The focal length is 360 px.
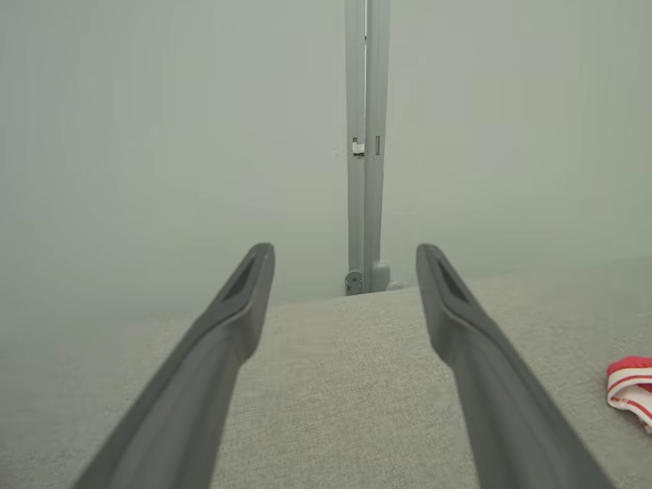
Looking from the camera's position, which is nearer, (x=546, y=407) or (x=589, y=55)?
(x=546, y=407)

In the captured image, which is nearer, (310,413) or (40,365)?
(310,413)

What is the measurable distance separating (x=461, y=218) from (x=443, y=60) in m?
0.31

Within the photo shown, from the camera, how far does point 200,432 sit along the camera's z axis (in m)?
0.06

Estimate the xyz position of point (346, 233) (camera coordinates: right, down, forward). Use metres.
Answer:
(0.039, -0.021, 0.687)

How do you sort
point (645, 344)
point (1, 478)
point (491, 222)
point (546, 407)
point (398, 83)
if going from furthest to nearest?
1. point (491, 222)
2. point (398, 83)
3. point (645, 344)
4. point (1, 478)
5. point (546, 407)

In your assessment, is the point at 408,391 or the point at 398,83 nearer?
the point at 408,391

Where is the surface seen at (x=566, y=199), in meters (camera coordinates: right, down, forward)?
(0.520, -0.099, 0.751)

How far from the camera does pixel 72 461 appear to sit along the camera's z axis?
232 mm

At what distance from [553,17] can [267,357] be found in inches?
28.59

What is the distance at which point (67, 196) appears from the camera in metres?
0.57

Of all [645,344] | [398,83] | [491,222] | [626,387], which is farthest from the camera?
[491,222]

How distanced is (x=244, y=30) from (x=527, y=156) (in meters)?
0.57

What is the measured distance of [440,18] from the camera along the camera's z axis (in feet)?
1.86

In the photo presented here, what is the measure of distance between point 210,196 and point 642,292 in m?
0.62

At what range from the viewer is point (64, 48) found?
0.49 m

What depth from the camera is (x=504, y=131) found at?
66.6 cm

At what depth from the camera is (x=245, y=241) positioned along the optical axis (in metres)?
0.65

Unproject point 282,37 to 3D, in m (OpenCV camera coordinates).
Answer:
(-0.066, -0.316, 0.534)

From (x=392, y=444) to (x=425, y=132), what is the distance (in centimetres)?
54.9

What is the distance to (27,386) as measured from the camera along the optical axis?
30.1 centimetres

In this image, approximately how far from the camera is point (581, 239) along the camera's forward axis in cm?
80.4

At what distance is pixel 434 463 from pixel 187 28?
23.53 inches
